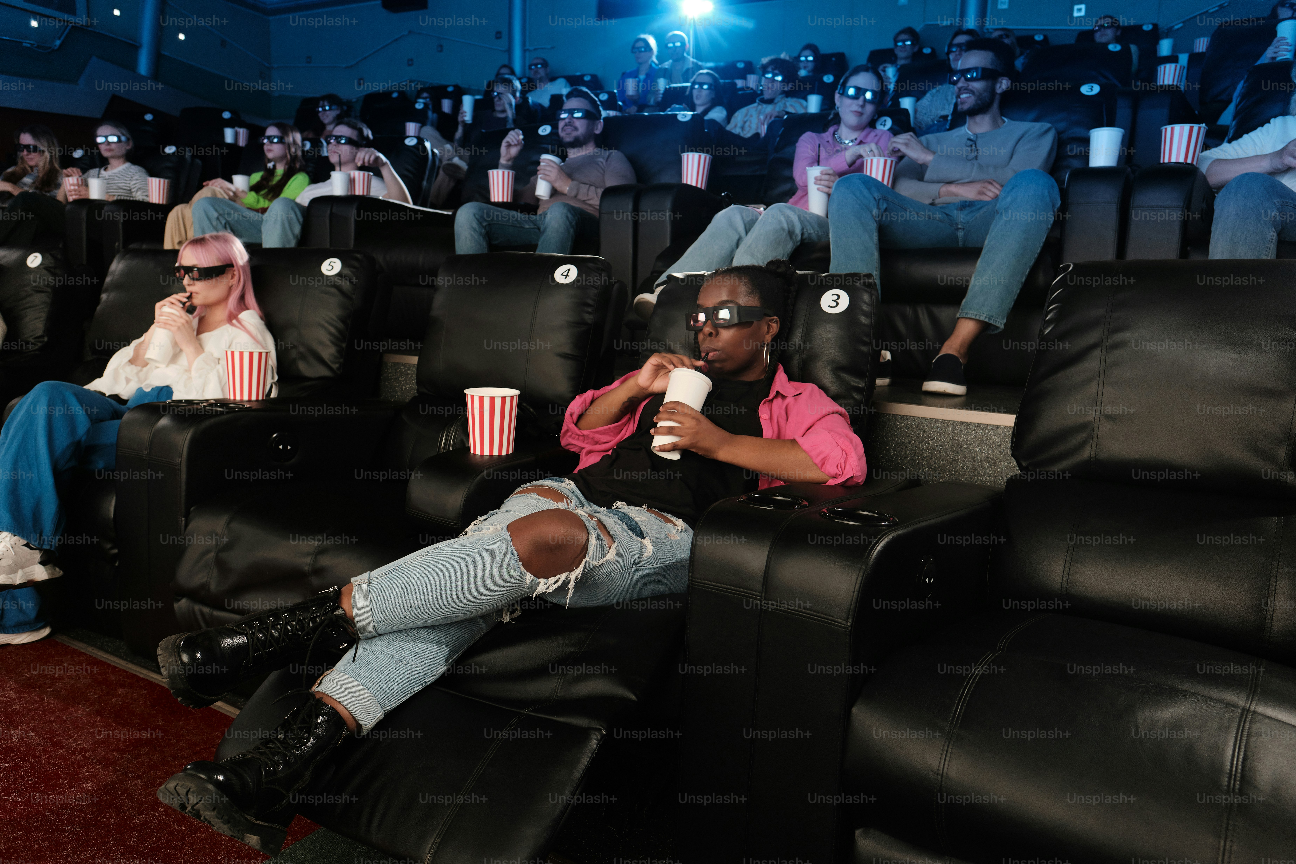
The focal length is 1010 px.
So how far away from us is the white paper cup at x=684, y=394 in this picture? 172.2 cm
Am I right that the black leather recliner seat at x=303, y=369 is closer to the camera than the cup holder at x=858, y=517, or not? no
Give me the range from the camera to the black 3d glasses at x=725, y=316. 183.9 cm
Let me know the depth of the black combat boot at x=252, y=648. 147.6 cm
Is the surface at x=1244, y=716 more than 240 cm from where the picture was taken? no
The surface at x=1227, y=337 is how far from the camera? 151.0 cm
